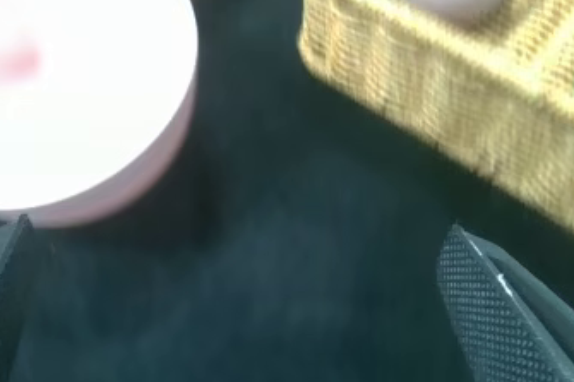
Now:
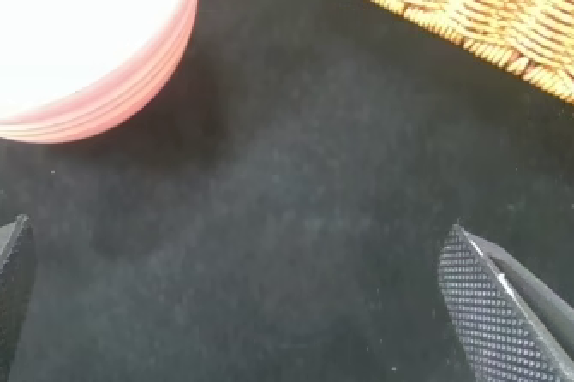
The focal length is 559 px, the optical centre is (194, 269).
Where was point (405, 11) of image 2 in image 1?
[384, 112]
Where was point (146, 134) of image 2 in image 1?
[142, 216]
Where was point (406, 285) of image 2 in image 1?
[381, 374]
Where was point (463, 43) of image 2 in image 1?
[437, 148]
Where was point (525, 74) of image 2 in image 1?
[492, 181]
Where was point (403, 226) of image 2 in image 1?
[379, 318]
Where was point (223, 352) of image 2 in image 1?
out of view
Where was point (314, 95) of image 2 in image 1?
[300, 187]
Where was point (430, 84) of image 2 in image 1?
[407, 183]
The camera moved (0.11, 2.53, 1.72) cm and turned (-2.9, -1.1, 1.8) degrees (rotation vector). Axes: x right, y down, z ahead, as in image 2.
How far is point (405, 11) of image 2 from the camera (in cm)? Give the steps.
Same point in image 1: (384, 112)
Lens distortion: small
Without the rotation = (384, 112) rotated by (2.9, 1.1, -1.8) degrees = (394, 74)
Parallax in y = 74 − 11 = 63 px
Pixels from centre = 74 − 269 = -195 px
Depth = (focal length × move down − pixels from centre × move ahead) / parallax = (559 × 2.53 − (-195) × 1.72) / 63 = (1414.27 − (-335.4)) / 63 = 1749.67 / 63 = 27.8 cm
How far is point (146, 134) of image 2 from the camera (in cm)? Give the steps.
Same point in image 1: (142, 216)
Lens distortion: small
Without the rotation = (142, 216) rotated by (2.9, 1.1, -1.8) degrees = (150, 189)
Parallax in y = 189 − 134 = 55 px
Pixels from centre = 189 − 269 = -80 px
Depth = (focal length × move down − pixels from centre × move ahead) / parallax = (559 × 2.53 − (-80) × 1.72) / 55 = (1414.27 − (-137.6)) / 55 = 1551.87 / 55 = 28.2 cm
